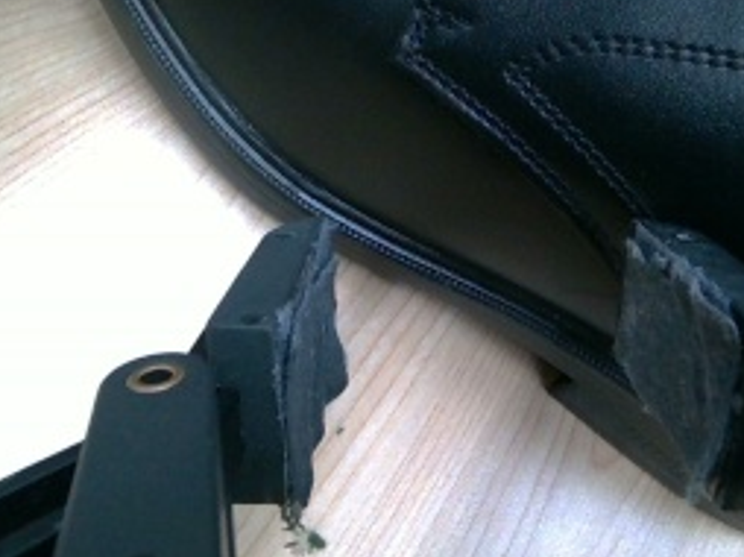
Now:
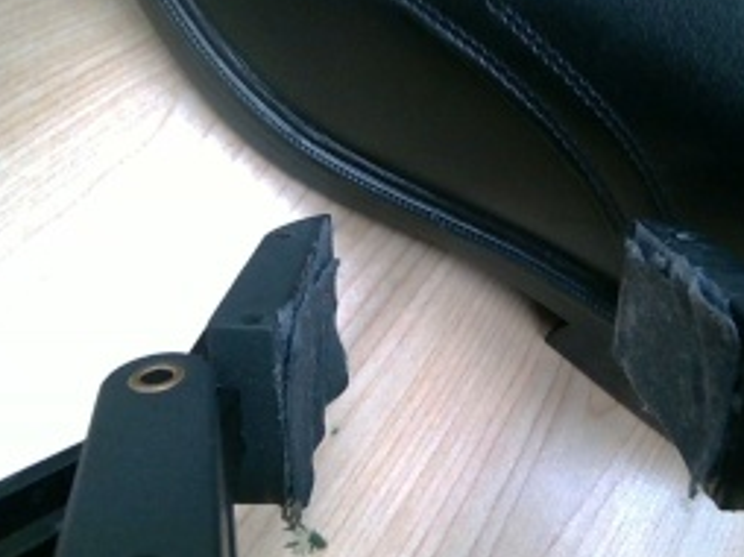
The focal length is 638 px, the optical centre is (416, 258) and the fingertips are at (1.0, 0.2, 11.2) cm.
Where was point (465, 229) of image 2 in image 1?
[470, 287]
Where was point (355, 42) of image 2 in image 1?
[356, 99]
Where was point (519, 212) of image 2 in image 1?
[526, 276]
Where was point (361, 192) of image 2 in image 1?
[361, 246]
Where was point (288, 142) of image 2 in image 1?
[284, 194]
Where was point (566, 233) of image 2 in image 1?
[578, 301]
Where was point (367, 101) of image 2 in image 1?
[368, 157]
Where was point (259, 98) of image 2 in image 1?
[253, 148]
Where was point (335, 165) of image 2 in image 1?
[333, 219]
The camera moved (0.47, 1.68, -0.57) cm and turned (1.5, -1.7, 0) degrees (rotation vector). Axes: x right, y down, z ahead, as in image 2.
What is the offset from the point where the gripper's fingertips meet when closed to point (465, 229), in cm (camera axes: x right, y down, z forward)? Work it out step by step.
In image 1: (470, 287)
Lens distortion: small
Corrected for the turn = (470, 287) rotated by (-1.5, 1.7, 0) degrees = (489, 304)
Parallax in y = 304 - 229 = 75 px
Pixels from centre = 304 - 258 = 46 px
Depth = (focal length * move down - pixels from centre * move ahead) / parallax = (638 * 1.68 - 46 * (-0.57)) / 75 = (1071.84 - (-26.22)) / 75 = 1098.06 / 75 = 14.6 cm
Right of the camera = (x - centre x) * depth / focal length = (465 - 416) * 14.6 / 638 = 1.1 cm
Down from the camera = (y - centre y) * depth / focal length = (229 - 258) * 14.6 / 638 = -0.7 cm
Offset = (right, down, depth) - fingertips = (1.1, -0.7, 14.6) - (1.0, 0.2, 11.2) = (0.1, -0.9, 3.4) cm
Between the fingers? no
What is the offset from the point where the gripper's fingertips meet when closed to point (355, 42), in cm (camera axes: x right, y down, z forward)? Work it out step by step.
In image 1: (356, 99)
Lens distortion: small
Corrected for the turn = (356, 99) rotated by (-1.5, 1.7, 0) degrees = (375, 117)
Parallax in y = 117 - 42 = 75 px
Pixels from centre = 117 - 258 = -141 px
Depth = (focal length * move down - pixels from centre * move ahead) / parallax = (638 * 1.68 - (-141) * (-0.57)) / 75 = (1071.84 - 80.37) / 75 = 991.47 / 75 = 13.2 cm
Right of the camera = (x - centre x) * depth / focal length = (355 - 416) * 13.2 / 638 = -1.3 cm
Down from the camera = (y - centre y) * depth / focal length = (42 - 258) * 13.2 / 638 = -4.5 cm
Offset = (right, down, depth) - fingertips = (-1.3, -4.5, 13.2) - (1.0, 0.2, 11.2) = (-2.3, -4.7, 2.0) cm
Between the fingers? no
